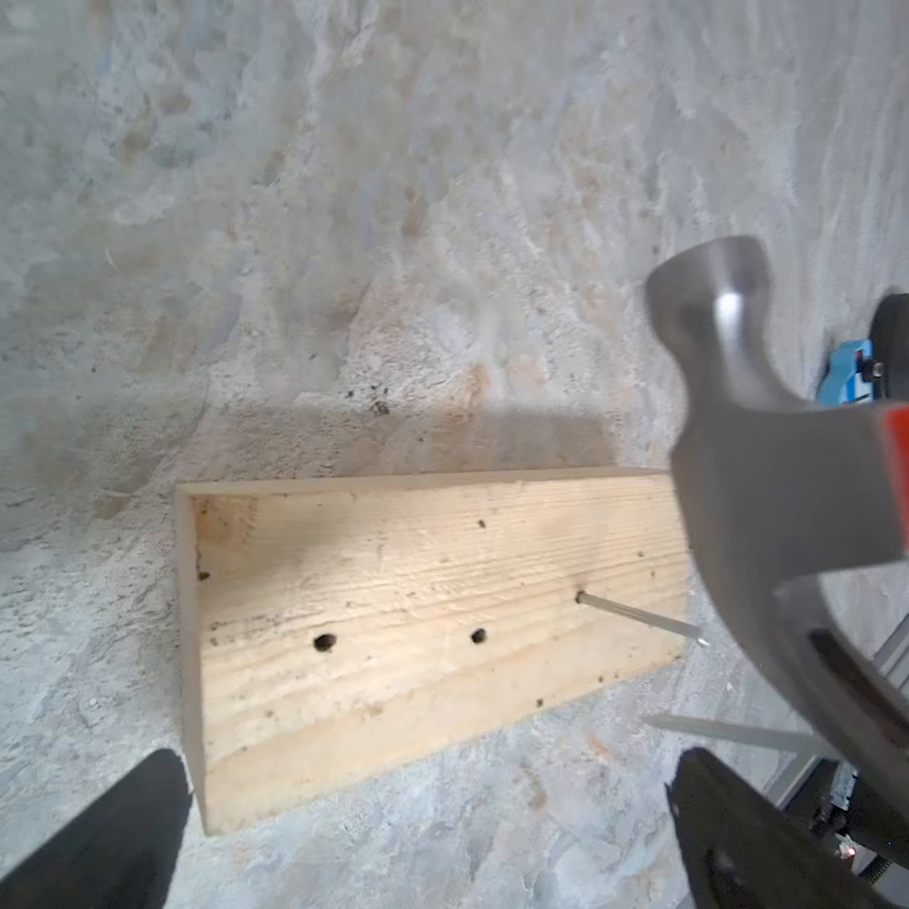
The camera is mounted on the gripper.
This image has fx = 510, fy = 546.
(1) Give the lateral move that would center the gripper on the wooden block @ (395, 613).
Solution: 1.0 centimeters left, approximately.
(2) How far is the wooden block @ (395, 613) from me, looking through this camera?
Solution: The wooden block @ (395, 613) sits about 14.2 centimeters away.
